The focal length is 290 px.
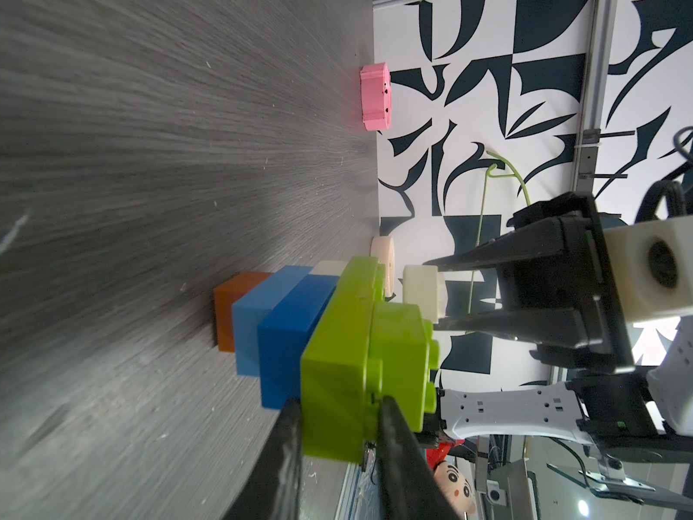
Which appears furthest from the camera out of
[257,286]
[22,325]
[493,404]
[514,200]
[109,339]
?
[514,200]

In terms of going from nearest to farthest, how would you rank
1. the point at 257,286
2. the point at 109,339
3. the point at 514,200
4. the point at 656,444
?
the point at 109,339, the point at 257,286, the point at 656,444, the point at 514,200

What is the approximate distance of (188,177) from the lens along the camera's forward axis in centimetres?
12.5

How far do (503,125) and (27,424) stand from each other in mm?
802

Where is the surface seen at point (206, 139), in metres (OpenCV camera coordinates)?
(-0.067, -0.054, 0.135)

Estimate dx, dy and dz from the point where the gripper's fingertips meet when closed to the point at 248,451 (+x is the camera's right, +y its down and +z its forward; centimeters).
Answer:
(-5.6, 6.2, 8.2)

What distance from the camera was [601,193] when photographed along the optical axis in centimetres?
65.0

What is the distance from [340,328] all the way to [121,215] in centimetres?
8.4

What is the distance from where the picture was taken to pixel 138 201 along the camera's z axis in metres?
0.10

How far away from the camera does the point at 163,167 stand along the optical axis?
11.2 cm

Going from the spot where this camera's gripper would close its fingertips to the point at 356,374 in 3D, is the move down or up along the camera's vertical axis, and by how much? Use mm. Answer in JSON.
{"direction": "up", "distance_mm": 18}

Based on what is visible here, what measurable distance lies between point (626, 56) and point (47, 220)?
34.86 inches

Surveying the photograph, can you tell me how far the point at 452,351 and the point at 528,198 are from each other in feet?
1.37

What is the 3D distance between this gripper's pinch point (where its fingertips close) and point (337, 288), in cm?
5.3

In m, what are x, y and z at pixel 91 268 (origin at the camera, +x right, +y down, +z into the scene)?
(-0.080, 0.002, 0.088)

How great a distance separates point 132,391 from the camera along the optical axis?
10.3 cm

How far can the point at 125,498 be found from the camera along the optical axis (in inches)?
4.02

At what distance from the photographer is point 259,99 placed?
0.586 ft

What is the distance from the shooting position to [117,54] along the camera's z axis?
9.3 cm

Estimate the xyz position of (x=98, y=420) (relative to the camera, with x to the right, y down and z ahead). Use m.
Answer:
(-0.080, 0.049, 0.092)

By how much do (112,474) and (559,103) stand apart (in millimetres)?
844

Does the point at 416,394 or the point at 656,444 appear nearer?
the point at 416,394

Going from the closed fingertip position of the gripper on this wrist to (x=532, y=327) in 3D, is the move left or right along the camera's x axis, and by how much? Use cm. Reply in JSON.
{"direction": "right", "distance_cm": 10.8}

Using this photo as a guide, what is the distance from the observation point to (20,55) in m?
0.07

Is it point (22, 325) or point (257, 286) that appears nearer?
point (22, 325)

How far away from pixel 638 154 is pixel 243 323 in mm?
844

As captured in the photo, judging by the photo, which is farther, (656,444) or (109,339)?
(656,444)
